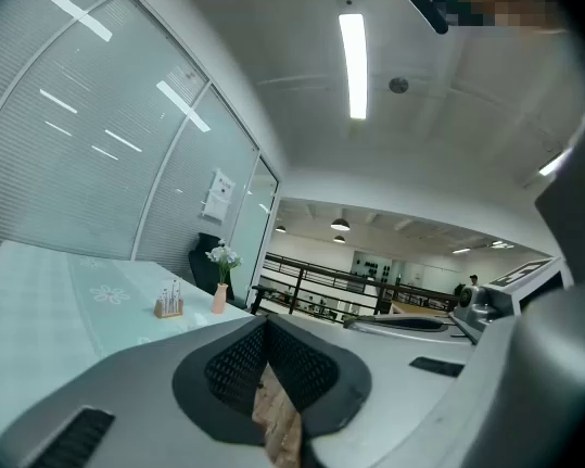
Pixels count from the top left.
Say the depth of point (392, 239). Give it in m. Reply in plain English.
Looking through the camera, point (392, 239) is about 3.81 m away.

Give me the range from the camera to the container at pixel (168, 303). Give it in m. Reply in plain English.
In this image, the depth of the container at pixel (168, 303) is roughly 0.47 m.

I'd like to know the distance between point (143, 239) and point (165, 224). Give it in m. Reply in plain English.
In the real scene, point (143, 239) and point (165, 224) are separated by 0.21 m, point to point.

